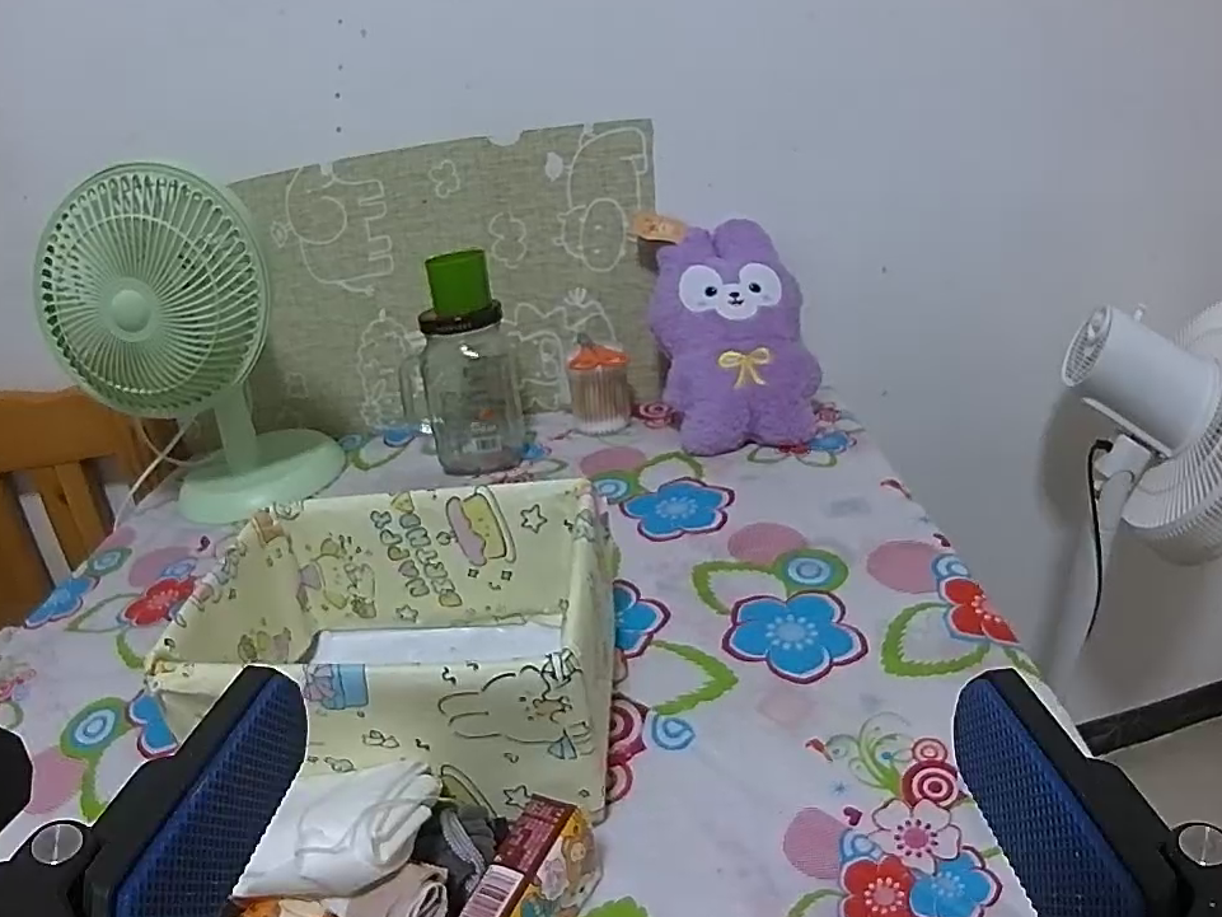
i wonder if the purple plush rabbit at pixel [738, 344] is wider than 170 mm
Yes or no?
no

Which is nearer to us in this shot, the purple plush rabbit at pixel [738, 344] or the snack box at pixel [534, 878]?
the snack box

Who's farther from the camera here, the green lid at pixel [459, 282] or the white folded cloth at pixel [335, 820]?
the green lid

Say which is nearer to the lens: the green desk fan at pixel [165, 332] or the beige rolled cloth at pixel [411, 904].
the beige rolled cloth

